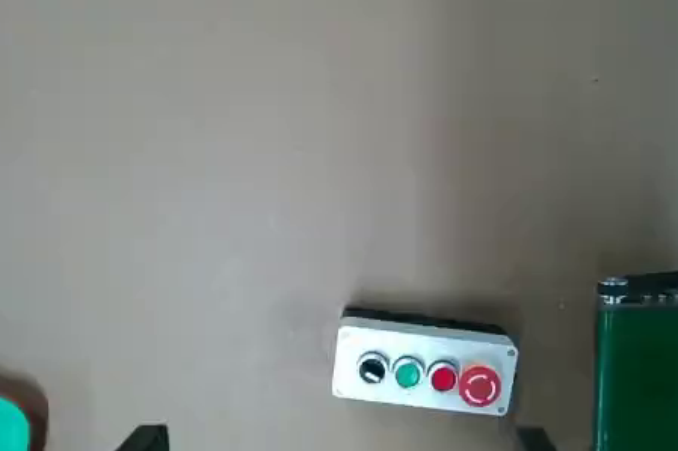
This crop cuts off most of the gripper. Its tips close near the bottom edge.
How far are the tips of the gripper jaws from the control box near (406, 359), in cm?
39.5

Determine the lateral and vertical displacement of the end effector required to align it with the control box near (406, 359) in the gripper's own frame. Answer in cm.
right 3.0; down 10.3

